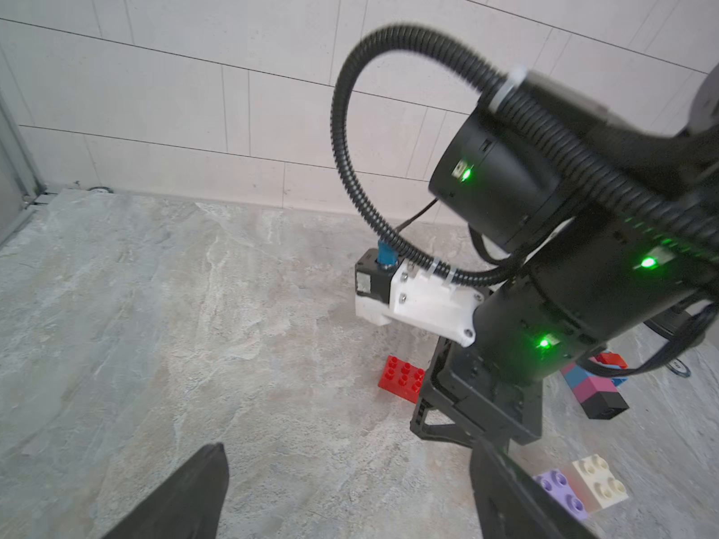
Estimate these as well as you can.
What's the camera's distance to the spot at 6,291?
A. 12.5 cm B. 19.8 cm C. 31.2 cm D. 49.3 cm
C. 31.2 cm
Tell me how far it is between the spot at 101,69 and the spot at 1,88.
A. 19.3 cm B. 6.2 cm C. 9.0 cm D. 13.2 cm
D. 13.2 cm
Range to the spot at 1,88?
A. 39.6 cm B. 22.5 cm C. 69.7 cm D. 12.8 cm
A. 39.6 cm
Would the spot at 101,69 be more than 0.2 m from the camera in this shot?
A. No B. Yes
B. Yes
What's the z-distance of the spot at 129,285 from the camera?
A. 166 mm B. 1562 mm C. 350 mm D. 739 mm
C. 350 mm
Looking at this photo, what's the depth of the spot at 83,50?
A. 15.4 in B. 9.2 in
A. 15.4 in
